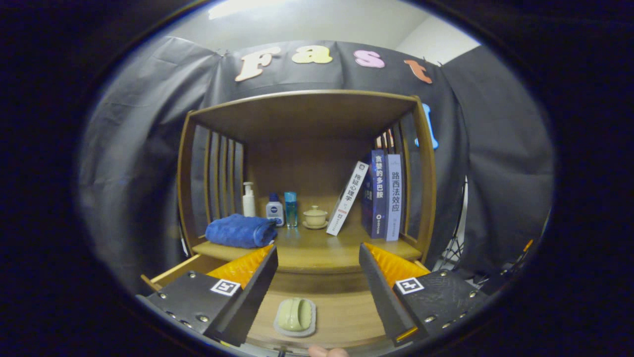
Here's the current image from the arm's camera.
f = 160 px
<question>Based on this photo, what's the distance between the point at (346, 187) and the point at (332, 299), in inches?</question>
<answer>14.4</answer>
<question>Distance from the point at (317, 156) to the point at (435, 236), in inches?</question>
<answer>32.3</answer>
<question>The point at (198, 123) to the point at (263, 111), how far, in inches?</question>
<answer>7.5</answer>
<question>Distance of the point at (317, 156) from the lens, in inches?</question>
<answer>24.6</answer>
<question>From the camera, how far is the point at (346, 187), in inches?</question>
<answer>19.4</answer>
